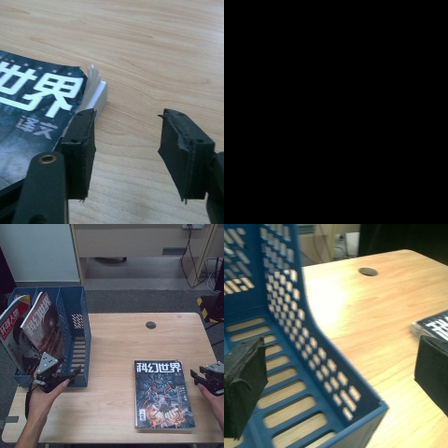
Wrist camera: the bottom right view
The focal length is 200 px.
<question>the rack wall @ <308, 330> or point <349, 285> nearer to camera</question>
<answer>The rack wall @ <308, 330> is nearer the lens.</answer>
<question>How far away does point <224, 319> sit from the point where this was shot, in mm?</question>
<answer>Approximately 303 millimetres.</answer>
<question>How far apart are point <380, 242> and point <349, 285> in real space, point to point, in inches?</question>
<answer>About 48.9 inches.</answer>
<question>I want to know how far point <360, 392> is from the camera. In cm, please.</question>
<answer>Around 16.1 centimetres.</answer>
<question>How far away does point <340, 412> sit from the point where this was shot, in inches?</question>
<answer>It's roughly 8.3 inches from the lens.</answer>
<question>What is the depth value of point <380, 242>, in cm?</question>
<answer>Roughly 151.2 centimetres from the viewpoint.</answer>
